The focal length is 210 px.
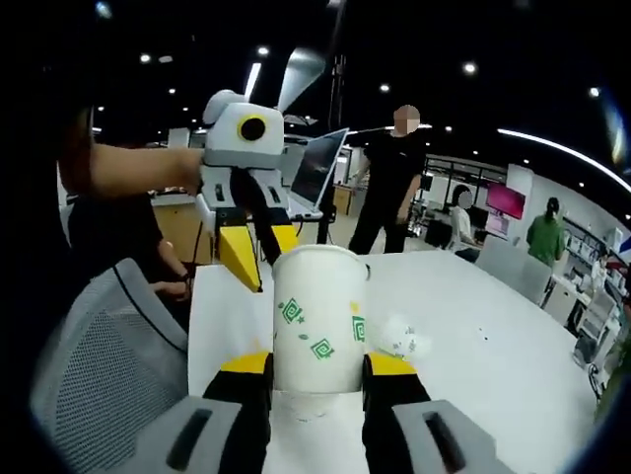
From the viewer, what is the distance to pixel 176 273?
0.749 meters

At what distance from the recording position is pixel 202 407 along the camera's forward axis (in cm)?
4.8

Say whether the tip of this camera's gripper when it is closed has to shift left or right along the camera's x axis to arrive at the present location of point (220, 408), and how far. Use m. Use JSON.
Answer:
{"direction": "left", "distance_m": 0.044}

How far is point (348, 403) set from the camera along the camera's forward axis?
0.226 meters

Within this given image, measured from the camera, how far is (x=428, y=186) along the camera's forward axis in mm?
3704

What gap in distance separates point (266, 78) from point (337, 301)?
390.6 cm

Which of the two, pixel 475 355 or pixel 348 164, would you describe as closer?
pixel 475 355

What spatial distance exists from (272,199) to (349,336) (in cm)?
12.7

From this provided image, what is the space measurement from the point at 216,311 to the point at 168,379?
0.578ft

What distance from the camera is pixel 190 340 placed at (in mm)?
278

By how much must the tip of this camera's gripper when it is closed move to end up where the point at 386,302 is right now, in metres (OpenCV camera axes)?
(0.160, 0.062, 0.346)

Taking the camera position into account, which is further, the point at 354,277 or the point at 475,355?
the point at 475,355

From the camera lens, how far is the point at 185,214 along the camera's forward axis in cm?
150.2

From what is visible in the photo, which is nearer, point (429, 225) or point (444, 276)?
point (444, 276)

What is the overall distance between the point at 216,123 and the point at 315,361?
198 millimetres

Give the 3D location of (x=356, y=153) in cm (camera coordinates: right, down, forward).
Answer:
(112.1, -279.2, 521.8)

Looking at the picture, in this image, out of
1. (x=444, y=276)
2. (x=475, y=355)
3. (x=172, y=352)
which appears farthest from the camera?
(x=444, y=276)

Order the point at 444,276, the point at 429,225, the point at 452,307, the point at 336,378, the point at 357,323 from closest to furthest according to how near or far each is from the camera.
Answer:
the point at 336,378 → the point at 357,323 → the point at 452,307 → the point at 444,276 → the point at 429,225

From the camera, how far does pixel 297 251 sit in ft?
0.390

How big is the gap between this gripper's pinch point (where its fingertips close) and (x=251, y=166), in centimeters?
16.9

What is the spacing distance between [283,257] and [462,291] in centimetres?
69.8

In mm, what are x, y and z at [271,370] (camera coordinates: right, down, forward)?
(-23, 60, 94)

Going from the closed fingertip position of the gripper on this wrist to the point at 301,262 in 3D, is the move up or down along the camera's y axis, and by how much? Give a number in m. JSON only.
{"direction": "up", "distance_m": 0.051}

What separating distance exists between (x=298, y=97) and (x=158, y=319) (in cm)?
58.3

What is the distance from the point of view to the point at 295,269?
11.5 centimetres

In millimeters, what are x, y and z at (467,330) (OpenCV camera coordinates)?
(371, 186, 383)

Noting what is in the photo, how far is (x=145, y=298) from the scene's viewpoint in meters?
0.212
